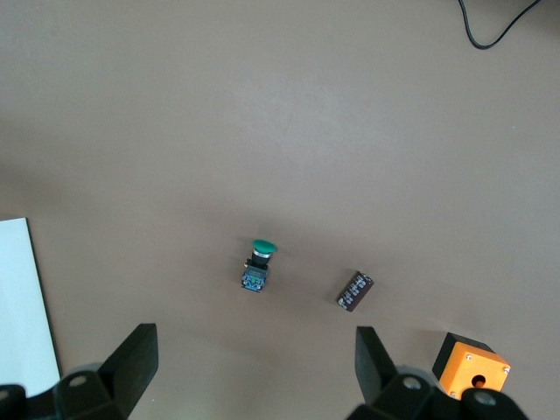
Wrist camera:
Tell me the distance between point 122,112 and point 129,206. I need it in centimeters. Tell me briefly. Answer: The straight-line distance between point 122,112 and point 129,206 is 15.2 centimeters.
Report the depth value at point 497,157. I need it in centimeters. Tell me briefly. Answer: Relative to the camera, point 497,157 sits at a depth of 52.7 centimeters.
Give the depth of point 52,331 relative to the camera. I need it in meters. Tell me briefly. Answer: The estimated depth of point 52,331 from the camera is 0.601 meters.
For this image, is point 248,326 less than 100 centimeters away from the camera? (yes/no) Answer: yes
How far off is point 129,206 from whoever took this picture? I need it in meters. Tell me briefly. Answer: The estimated depth of point 129,206 from the camera is 0.564 meters.
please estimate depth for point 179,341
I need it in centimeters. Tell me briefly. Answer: Looking through the camera, point 179,341 is about 59.2 centimeters away.
